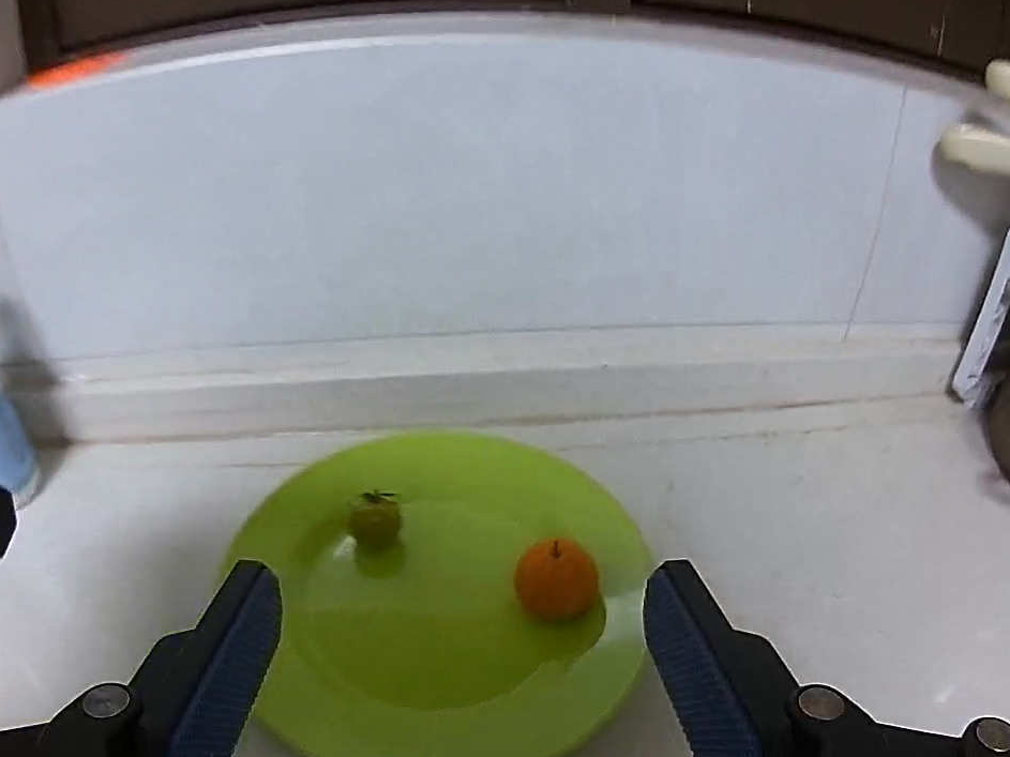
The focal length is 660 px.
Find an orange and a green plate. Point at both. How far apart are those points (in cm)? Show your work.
Orange: pixel (557, 584), depth ≈ 30.1 cm
Green plate: pixel (408, 671), depth ≈ 29.5 cm
Gap in the image plane ≈ 8.2 cm
Depth gap = 30.1 − 29.5 = 0.6 cm
Distance = √(gap in the image plane² + depth gap²) = √(8.2² + 0.6²) = 8.2 cm
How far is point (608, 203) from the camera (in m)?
0.377
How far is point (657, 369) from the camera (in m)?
0.433
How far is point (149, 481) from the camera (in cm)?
40.5
